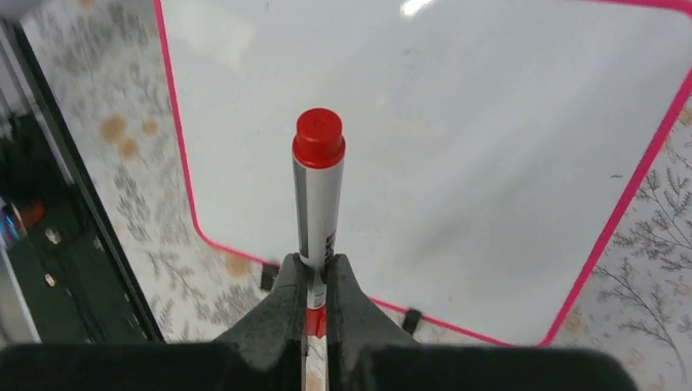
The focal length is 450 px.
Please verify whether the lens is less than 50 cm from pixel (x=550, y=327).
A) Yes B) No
A)
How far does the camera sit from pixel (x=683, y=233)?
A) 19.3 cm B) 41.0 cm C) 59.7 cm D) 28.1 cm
B)
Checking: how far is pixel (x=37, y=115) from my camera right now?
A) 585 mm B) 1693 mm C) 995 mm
A)
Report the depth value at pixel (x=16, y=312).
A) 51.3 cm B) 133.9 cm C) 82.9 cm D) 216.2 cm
A)
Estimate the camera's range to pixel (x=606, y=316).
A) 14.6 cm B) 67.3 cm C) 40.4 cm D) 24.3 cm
C)
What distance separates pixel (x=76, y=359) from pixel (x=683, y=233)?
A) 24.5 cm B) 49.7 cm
B)
